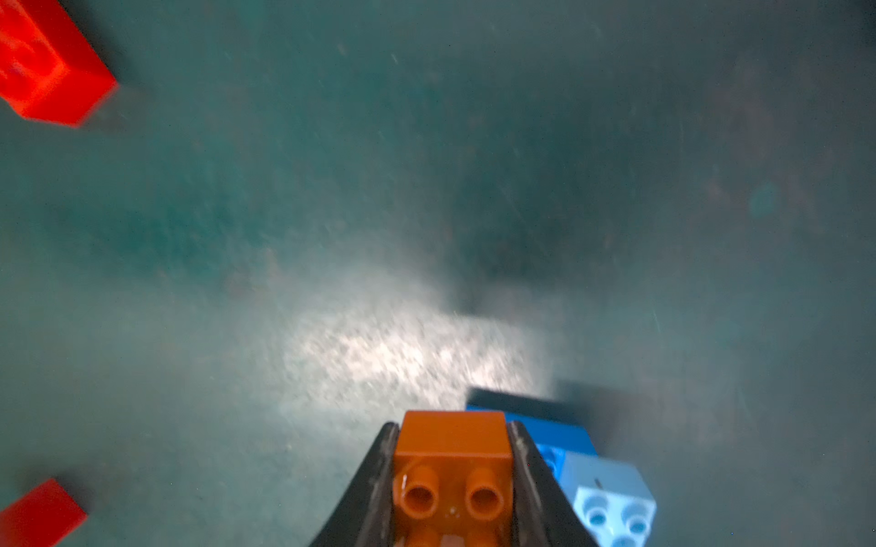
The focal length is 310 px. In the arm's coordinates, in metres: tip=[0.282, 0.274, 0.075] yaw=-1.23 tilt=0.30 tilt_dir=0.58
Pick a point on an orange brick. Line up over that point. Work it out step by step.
Orange brick: at (452, 466)
Spot straight below the gripper: (442, 445)
Gap right in the picture ≈ 0.004 m
Gap up in the picture ≈ 0.010 m (measured in the arm's xy plane; from this camera angle, the point appears below the landing spot)
Picture right, in the arm's axes = (cos(yaw), sin(yaw)) = (cos(-1.23), sin(-1.23)) = (0.334, -0.942)
Picture up, in the arm's axes = (-sin(yaw), cos(yaw)) = (0.942, 0.334)
Move = gap right × picture right + gap up × picture up = 0.004 × (0.334, -0.942) + 0.010 × (0.942, 0.334) = (0.011, 0.000) m
Goal = tip + move = (0.282, 0.274) + (0.011, 0.000) = (0.293, 0.274) m
Length of the move = √(0.011² + 0.000²) = 0.011 m
Already lined up (within 0.02 m)? 0.011 < 0.02, so yes
